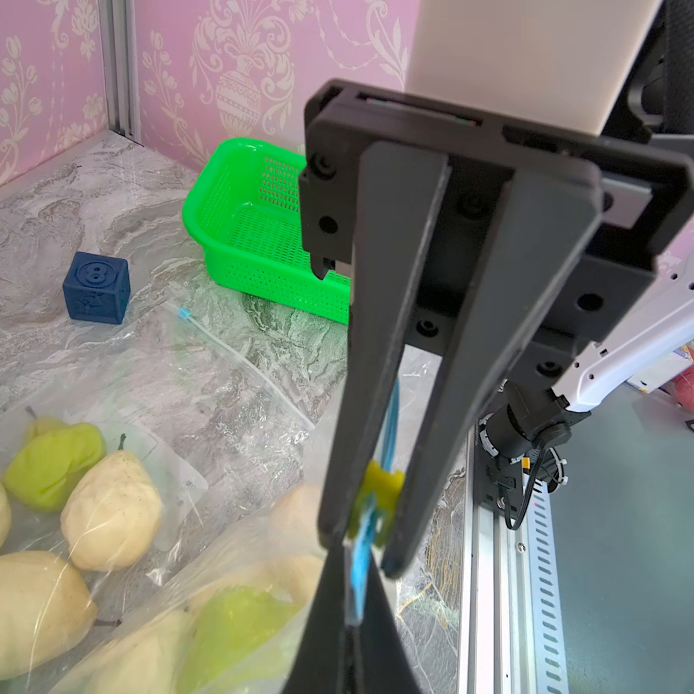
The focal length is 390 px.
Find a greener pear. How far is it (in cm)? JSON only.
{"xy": [54, 457], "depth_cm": 32.1}
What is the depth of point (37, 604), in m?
0.265
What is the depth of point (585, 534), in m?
0.535
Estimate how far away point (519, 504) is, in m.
0.509
